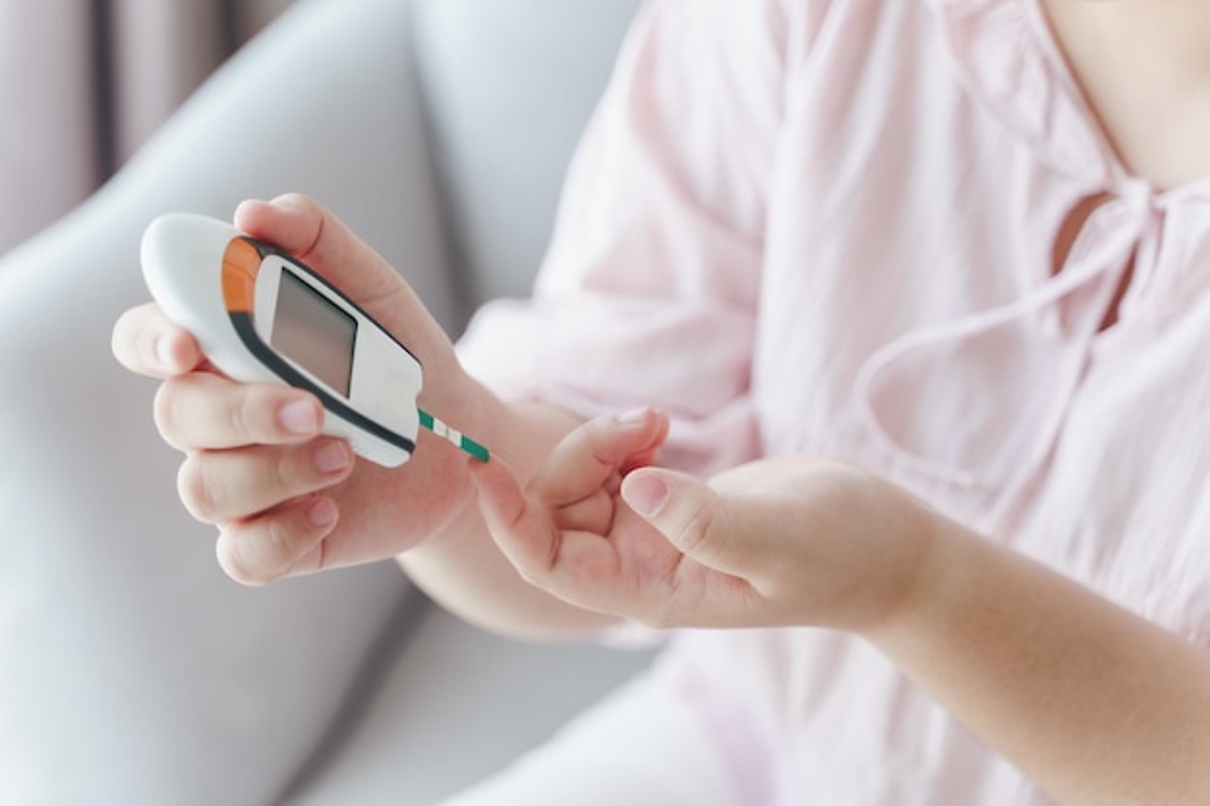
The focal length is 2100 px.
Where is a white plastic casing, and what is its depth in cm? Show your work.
Position in the image: (250, 348)
Edge pixels: (145, 232), (416, 431)
Span in pixels = √((416 − 145)² + (431 − 232)²) = 336 px
True span ≈ 9.3 cm
Depth = focal length × true span ÷ span in pixels = 2100 × 9.3 ÷ 336 = 58.1 cm
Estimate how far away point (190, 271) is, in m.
0.569
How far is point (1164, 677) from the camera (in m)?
0.705
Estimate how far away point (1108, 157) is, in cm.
73.9
